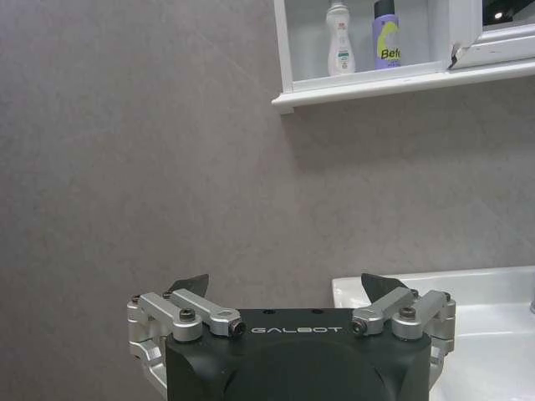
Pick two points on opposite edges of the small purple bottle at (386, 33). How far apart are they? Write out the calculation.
Actual size ≈ 4.1 cm
Edges: (372, 35), (397, 33)
Size in pixels = √((397 - 372)² + (35 - 33)²) = 25 px
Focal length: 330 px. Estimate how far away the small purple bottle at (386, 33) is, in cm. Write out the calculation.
Distance = focal length × actual size / size in pixels = 330 × 4.1 / 25 = 54.1 cm
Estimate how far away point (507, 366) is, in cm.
55.8
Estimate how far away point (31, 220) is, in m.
0.79
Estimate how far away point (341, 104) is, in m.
0.63
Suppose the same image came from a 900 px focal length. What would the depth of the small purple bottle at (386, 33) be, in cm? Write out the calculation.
Distance = focal length × actual size / size in pixels = 900 × 4.1 / 25 = 147.6 cm
